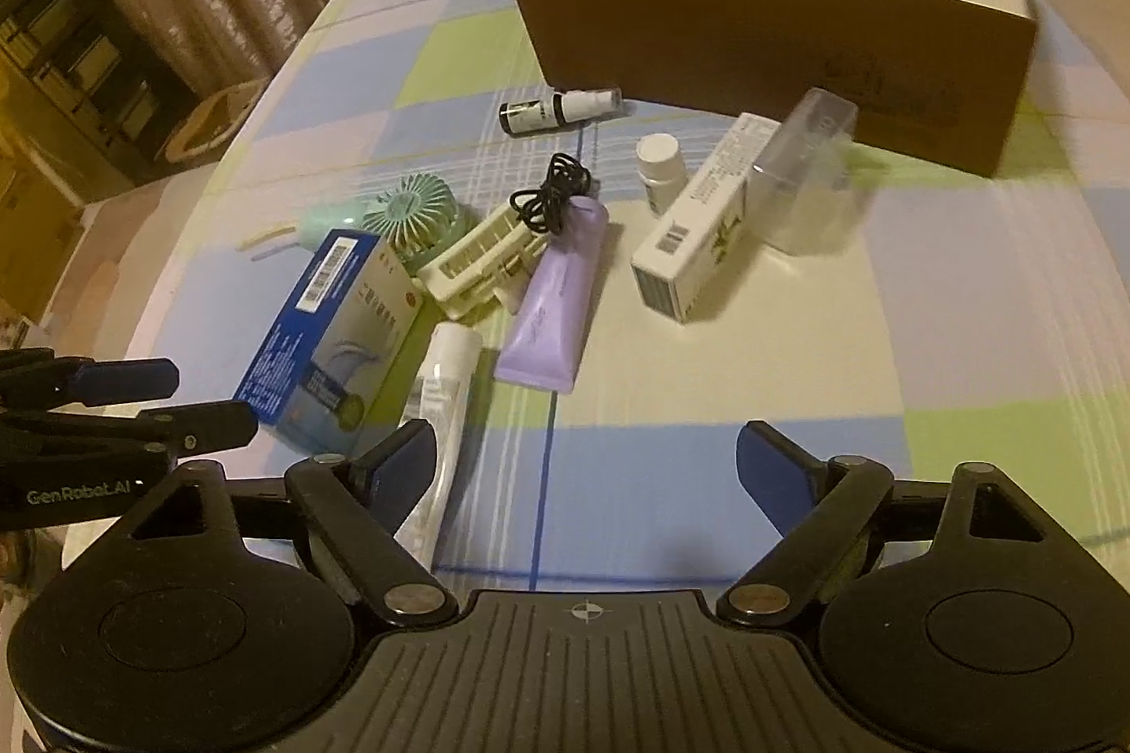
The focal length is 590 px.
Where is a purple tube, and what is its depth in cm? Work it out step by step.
Position in the image: (541, 354)
Opposite edges: (531, 387), (579, 196)
Span in pixels = √((579 − 531)² + (387 − 196)²) = 197 px
True span ≈ 11.0 cm
Depth = focal length × true span ÷ span in pixels = 590 × 11.0 ÷ 197 = 32.9 cm
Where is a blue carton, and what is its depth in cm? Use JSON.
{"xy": [318, 368], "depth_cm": 26.9}
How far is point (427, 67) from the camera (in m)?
0.515
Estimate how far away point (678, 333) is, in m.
0.300
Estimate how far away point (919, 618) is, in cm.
4.9
